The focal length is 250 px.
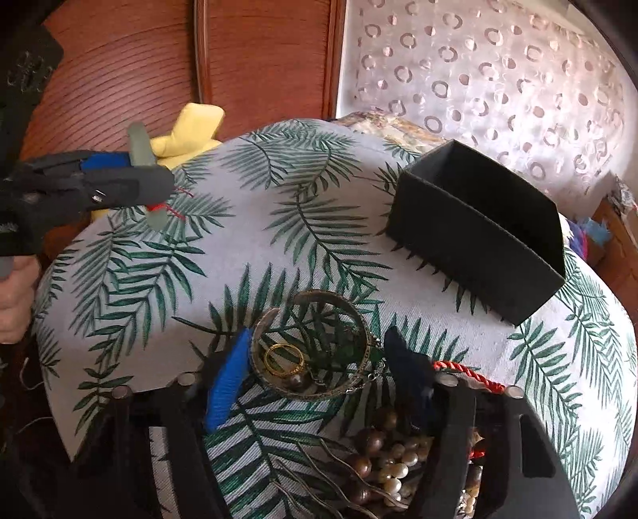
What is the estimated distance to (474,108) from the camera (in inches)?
49.65

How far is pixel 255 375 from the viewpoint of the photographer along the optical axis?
0.114 metres

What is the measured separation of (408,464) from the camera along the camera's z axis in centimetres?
7.9

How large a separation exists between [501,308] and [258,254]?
0.174 metres

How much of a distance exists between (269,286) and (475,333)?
13.6 cm

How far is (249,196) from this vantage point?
0.209m

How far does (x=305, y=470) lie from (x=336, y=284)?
0.109m

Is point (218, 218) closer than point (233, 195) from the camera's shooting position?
Yes

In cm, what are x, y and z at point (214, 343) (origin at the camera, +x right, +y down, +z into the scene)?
(-5.8, 4.2, 12.5)

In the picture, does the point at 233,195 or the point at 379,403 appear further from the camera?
the point at 233,195

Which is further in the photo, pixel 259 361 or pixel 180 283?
pixel 180 283

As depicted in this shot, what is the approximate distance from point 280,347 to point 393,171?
0.222 meters

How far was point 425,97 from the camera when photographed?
144.5 centimetres

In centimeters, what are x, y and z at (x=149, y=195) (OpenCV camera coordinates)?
(-7.6, -3.3, 8.8)

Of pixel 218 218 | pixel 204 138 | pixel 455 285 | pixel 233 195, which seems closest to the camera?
pixel 455 285

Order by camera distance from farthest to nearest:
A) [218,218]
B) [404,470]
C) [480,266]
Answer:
1. [218,218]
2. [480,266]
3. [404,470]

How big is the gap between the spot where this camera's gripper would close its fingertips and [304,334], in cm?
0.9

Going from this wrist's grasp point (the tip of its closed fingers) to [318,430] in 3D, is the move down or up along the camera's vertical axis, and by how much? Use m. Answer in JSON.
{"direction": "down", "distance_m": 0.040}

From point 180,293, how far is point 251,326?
5.7 centimetres

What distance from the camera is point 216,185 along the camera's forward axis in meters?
0.222

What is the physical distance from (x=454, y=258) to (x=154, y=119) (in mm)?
844

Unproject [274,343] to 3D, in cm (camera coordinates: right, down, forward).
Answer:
(-2.3, 4.0, 12.7)

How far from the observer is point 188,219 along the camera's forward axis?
0.189 m

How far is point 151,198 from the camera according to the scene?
9.0 centimetres

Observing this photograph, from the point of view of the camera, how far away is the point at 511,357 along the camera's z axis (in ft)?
0.387

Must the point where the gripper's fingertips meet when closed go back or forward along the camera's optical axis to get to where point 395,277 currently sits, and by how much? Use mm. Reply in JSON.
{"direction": "forward", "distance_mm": 28}

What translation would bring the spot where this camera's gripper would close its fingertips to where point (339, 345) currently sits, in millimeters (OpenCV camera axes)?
(10, 4, -1)
